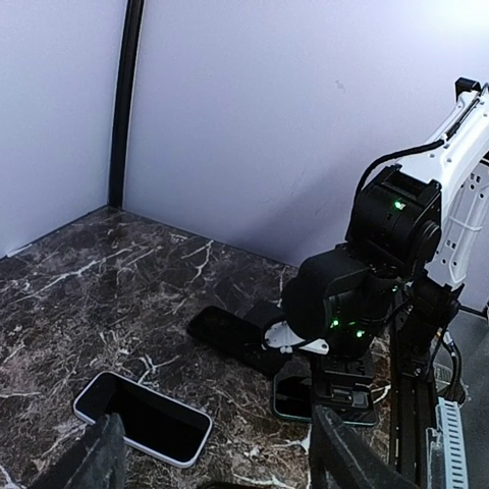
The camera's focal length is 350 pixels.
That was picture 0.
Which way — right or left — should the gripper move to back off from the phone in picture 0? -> Right.
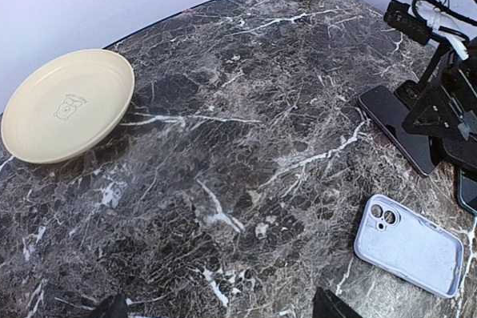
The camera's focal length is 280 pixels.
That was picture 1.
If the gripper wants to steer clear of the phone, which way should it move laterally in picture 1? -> Left.
